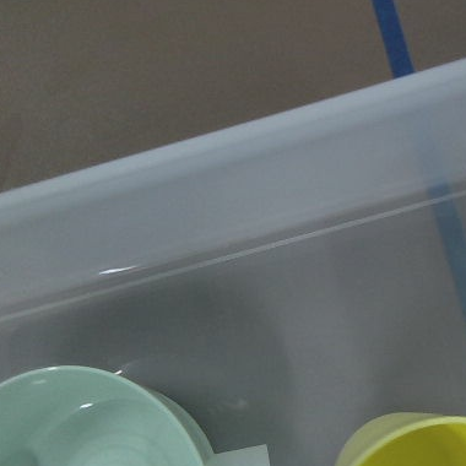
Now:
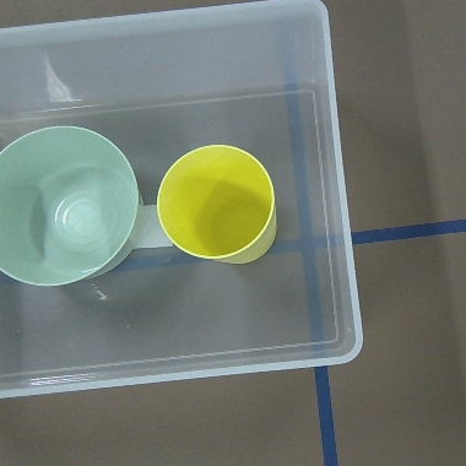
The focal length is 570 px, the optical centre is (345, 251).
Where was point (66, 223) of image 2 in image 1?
out of view
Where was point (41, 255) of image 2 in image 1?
out of view
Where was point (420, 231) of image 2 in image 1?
out of view
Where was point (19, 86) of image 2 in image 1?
out of view
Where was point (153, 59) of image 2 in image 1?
[192, 207]
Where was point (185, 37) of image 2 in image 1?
[252, 167]
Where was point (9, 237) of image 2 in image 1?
out of view
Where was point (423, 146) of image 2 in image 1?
out of view
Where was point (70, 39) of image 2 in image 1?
[21, 219]
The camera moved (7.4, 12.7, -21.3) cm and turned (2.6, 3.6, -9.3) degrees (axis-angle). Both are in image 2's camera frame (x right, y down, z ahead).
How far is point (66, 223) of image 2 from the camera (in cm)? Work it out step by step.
In image 1: out of view, so can't triangulate
Depth ≈ 45.4 cm
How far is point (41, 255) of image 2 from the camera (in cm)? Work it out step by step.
In image 1: out of view, so can't triangulate
Depth ≈ 44.6 cm
